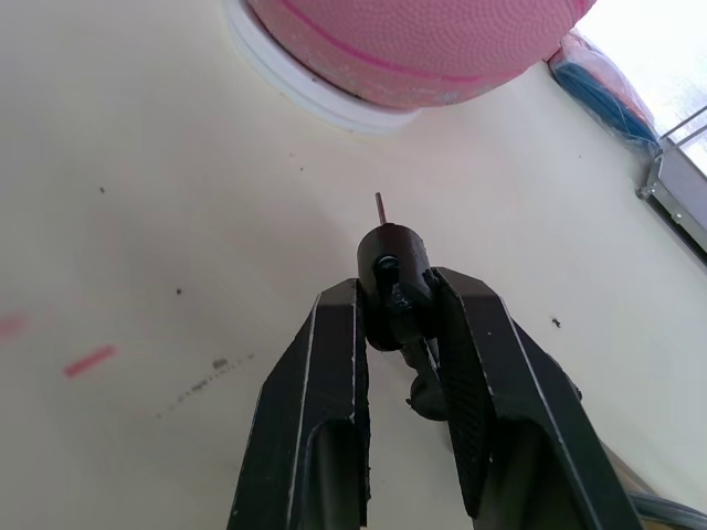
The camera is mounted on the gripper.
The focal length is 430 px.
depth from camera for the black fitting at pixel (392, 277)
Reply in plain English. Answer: The black fitting at pixel (392, 277) sits 3.6 inches from the camera.
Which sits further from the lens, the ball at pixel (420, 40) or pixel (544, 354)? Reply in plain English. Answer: Of pixel (544, 354) and the ball at pixel (420, 40), the more distant from the viewpoint is the ball at pixel (420, 40).
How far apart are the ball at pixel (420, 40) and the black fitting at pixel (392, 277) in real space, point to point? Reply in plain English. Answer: The black fitting at pixel (392, 277) lies at a distance from the ball at pixel (420, 40) of about 4.1 inches.
